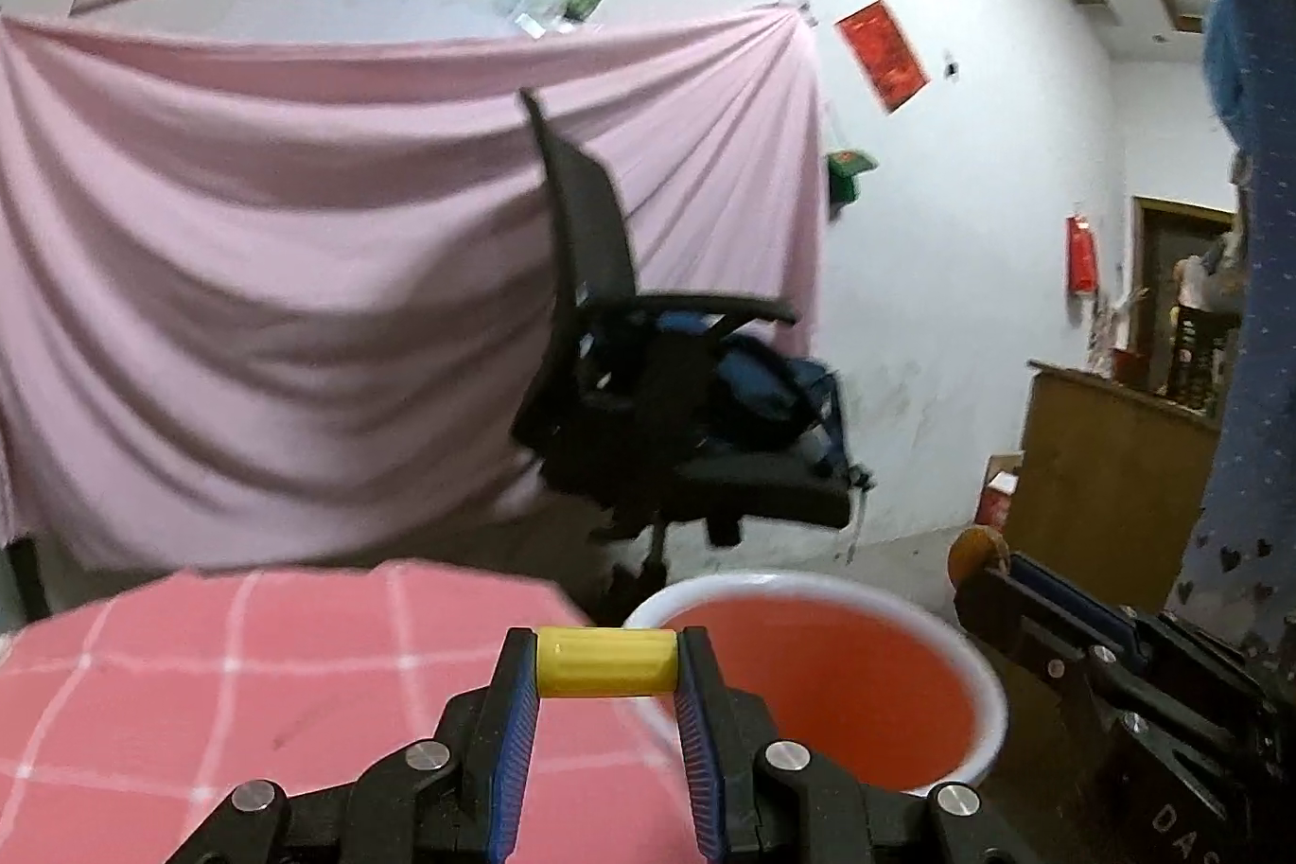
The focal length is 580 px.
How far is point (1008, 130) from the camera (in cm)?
151.8
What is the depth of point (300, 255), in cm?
82.7
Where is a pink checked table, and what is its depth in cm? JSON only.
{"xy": [172, 713], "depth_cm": 22.0}
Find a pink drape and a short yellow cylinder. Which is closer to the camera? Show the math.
Pink drape: at (267, 315), depth ≈ 82.0 cm
Short yellow cylinder: at (607, 675), depth ≈ 11.1 cm
Comparison: 11.1 < 82.0
Closer to the camera: short yellow cylinder
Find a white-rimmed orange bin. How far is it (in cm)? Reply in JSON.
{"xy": [834, 694], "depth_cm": 46.6}
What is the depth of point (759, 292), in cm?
122.6
